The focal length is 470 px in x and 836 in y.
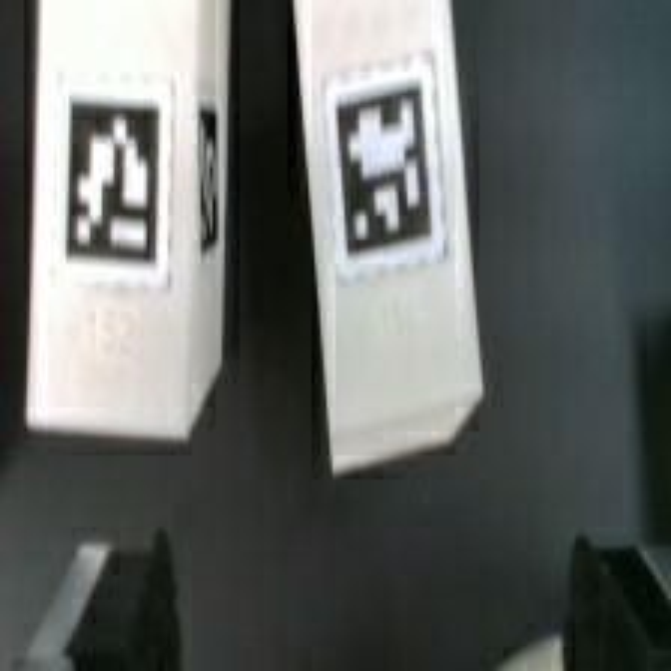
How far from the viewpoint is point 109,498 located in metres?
0.14

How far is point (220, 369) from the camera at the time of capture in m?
0.14

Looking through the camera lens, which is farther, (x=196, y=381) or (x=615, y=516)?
(x=615, y=516)

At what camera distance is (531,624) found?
141 millimetres

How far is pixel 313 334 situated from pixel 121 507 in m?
0.06

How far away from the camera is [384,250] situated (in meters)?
0.11

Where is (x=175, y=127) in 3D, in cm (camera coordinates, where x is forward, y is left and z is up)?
(10.7, 3.7, 2.6)

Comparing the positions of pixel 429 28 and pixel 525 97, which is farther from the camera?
pixel 525 97

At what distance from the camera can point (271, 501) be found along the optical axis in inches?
5.48

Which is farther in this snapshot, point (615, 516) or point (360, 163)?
point (615, 516)

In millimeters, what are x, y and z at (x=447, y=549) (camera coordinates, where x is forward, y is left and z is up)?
(140, -32, -37)

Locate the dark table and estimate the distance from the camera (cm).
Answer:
(585, 271), 14.4 cm

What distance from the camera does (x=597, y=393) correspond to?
0.14 meters

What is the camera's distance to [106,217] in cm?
10.6

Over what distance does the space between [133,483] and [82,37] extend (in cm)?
7.0

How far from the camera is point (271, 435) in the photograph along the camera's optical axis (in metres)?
0.14

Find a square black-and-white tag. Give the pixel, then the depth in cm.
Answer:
[381, 157], 10.8 cm

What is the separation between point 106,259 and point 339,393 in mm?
55

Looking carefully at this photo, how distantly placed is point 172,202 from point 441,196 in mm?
61
